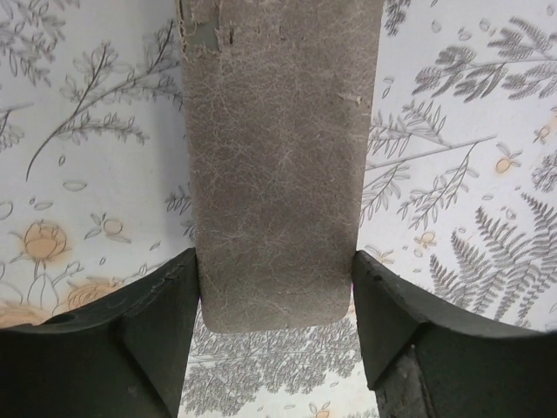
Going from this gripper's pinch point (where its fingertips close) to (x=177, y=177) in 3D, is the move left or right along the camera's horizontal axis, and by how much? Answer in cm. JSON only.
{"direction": "left", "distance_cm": 4.4}

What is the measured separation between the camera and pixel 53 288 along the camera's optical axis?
0.519 ft

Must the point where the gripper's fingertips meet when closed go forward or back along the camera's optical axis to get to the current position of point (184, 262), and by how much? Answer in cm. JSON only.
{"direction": "back", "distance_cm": 2.6}

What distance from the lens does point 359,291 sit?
129 mm

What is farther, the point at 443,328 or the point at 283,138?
the point at 283,138

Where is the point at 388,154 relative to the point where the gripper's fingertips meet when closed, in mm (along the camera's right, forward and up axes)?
(56, 19, 48)

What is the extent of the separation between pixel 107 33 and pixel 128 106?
27 mm

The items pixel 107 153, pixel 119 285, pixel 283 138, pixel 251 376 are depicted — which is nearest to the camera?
pixel 283 138

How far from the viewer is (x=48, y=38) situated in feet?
0.402

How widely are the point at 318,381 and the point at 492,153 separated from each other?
171mm

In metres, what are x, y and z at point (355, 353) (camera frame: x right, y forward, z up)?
(0.048, 0.216, -0.090)

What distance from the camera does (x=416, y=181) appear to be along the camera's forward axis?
6.97 inches

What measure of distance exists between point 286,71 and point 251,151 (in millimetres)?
29

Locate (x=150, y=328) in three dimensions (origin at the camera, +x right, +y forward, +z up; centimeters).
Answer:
(-3.3, 8.6, -3.0)

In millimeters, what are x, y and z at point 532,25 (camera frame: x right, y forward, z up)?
(119, 158, 88)

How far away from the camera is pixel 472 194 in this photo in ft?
0.616

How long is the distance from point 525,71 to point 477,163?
0.158ft

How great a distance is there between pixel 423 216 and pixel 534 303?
126 millimetres

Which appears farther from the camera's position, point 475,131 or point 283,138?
point 475,131

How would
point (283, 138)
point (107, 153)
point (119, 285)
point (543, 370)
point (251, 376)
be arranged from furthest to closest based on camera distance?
point (251, 376)
point (119, 285)
point (107, 153)
point (283, 138)
point (543, 370)

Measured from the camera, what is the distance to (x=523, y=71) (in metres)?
0.166

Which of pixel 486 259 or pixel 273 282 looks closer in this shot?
pixel 273 282

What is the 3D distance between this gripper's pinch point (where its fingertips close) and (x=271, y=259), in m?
0.014

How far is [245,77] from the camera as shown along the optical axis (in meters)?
0.111

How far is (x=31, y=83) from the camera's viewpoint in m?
0.126

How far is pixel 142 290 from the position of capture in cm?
9.4

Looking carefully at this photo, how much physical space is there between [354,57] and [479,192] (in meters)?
0.122
